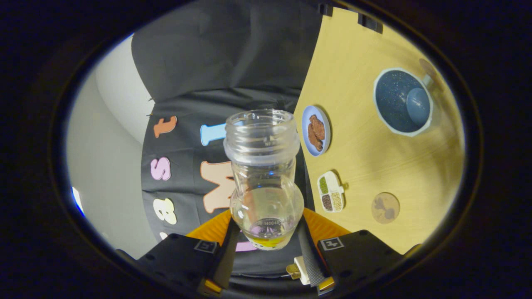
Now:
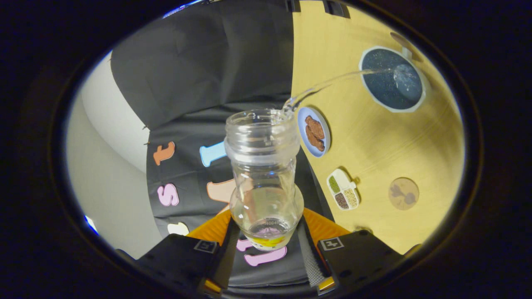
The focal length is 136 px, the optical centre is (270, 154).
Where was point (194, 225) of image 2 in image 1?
[181, 203]
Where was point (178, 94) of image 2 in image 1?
[191, 71]
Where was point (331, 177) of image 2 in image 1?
[323, 177]
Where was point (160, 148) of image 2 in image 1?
[162, 120]
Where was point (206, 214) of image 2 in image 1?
[195, 193]
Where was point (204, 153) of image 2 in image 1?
[204, 132]
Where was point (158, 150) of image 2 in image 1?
[159, 123]
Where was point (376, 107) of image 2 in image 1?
[380, 123]
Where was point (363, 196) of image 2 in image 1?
[348, 202]
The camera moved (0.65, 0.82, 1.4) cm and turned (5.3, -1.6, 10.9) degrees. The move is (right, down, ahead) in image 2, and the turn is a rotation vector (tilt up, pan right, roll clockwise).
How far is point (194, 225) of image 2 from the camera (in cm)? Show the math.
Match in image 1: (181, 203)
Lens distortion: too large to triangulate
Estimated depth ~ 70.3 cm
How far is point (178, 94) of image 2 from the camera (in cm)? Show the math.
Match in image 1: (191, 71)
Lens distortion: too large to triangulate
Estimated depth ~ 80.3 cm
